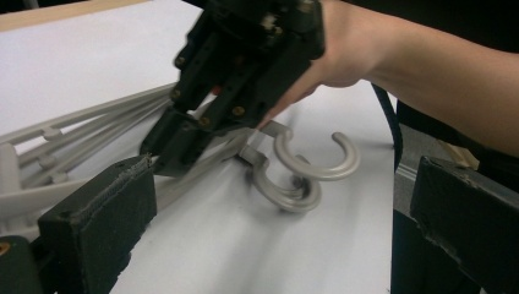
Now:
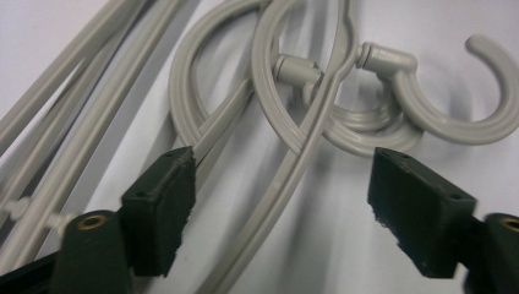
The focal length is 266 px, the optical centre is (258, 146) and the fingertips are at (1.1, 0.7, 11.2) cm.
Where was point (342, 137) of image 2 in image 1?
[275, 197]
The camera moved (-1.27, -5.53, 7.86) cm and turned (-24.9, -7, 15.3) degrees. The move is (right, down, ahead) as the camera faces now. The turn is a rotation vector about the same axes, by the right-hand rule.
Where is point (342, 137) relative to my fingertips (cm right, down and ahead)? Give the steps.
Same point in image 1: (275, 197)
Lens distortion: small
With the camera's turn undone = (275, 197) rotated by (24.9, 7, -15.3) degrees = (306, 69)
Shift in y = 69 - 137 = -68 px
Pixels from centre = 69 - 146 = -77 px
Depth = (focal length × move down - pixels from centre × move ahead) / shift = (266 × (-5.53) - (-77) × 7.86) / (-68) = (-1470.98 - (-605.22)) / (-68) = -865.76 / (-68) = 12.7 cm
Right of the camera = (x - centre x) × depth / focal length = (342 - 258) × 12.7 / 266 = 4.0 cm
Down from the camera = (y - centre y) × depth / focal length = (137 - 146) × 12.7 / 266 = -0.4 cm
From the fingertips = (right, down, depth) - fingertips = (4.0, -0.4, 12.7) - (1.1, 0.7, 11.2) = (2.9, -1.1, 1.5) cm
Would closing now pinch that exact spot? no
